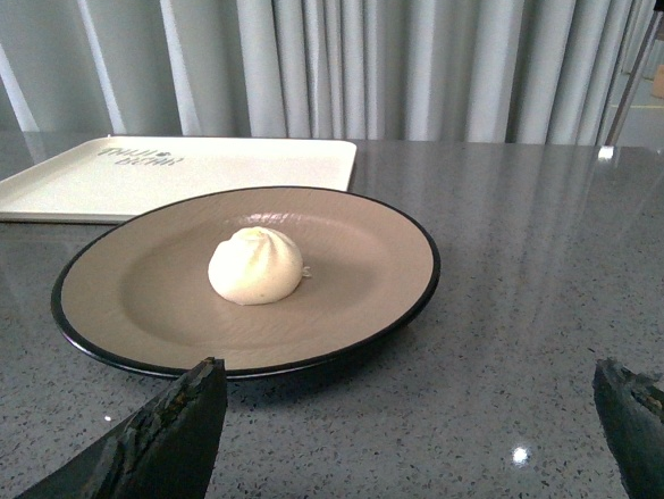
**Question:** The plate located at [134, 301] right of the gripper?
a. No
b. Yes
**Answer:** a. No

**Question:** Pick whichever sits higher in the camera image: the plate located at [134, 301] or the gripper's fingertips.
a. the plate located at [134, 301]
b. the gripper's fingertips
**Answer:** a. the plate located at [134, 301]

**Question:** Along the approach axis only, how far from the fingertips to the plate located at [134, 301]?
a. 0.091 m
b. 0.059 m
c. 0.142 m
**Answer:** c. 0.142 m

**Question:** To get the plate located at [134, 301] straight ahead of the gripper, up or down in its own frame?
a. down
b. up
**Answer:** a. down

